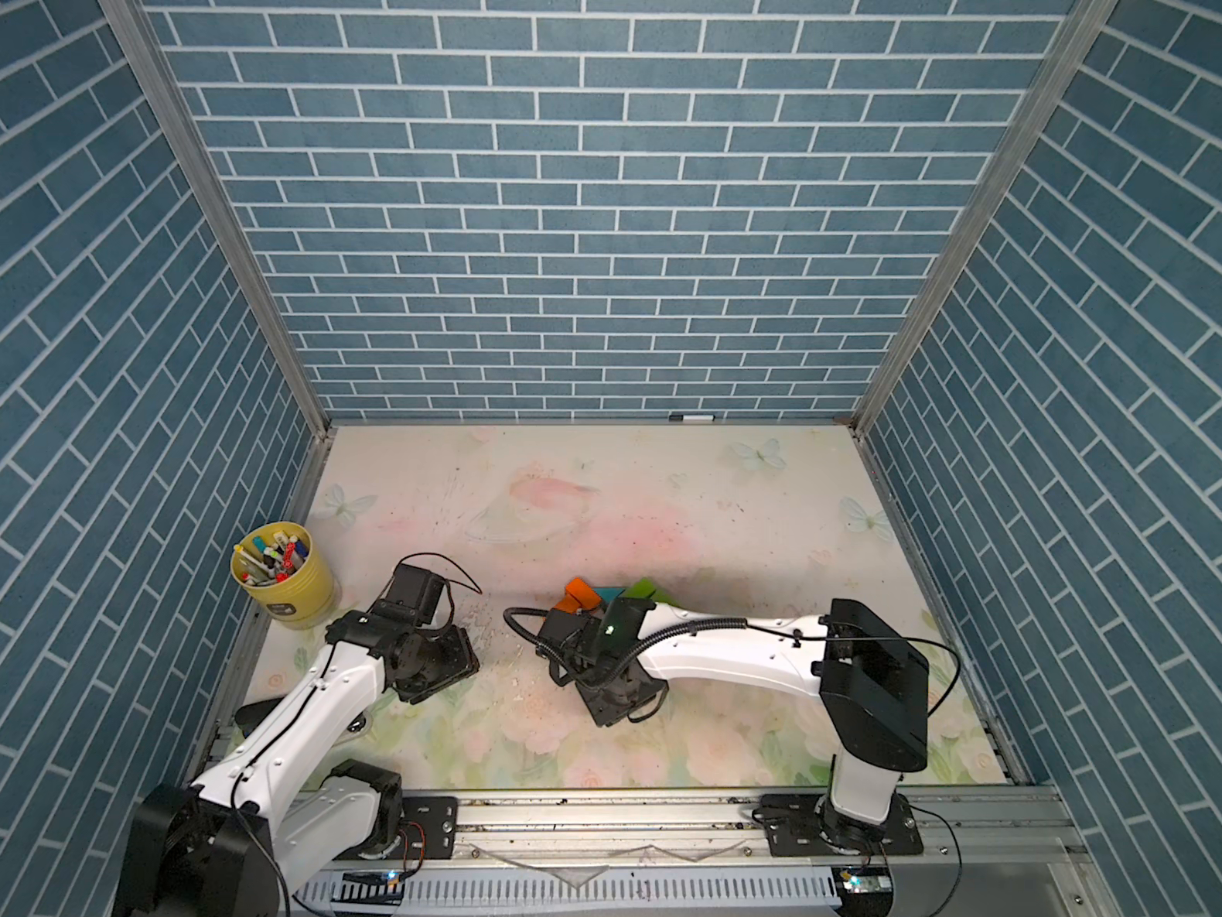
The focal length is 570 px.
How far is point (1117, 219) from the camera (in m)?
0.69
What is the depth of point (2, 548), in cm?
56.5
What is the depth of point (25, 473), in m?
0.59
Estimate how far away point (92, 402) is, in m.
0.67
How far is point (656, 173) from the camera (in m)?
0.87
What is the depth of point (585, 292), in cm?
103.2
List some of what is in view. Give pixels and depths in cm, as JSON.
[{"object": "aluminium front rail", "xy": [694, 858], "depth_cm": 73.5}, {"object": "yellow pen cup", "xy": [279, 566], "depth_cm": 90.0}]
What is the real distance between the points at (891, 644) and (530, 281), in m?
0.79
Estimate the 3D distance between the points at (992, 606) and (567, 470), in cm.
75.1
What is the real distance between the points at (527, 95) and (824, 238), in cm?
53.0
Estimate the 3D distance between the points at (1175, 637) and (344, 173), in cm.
122.1
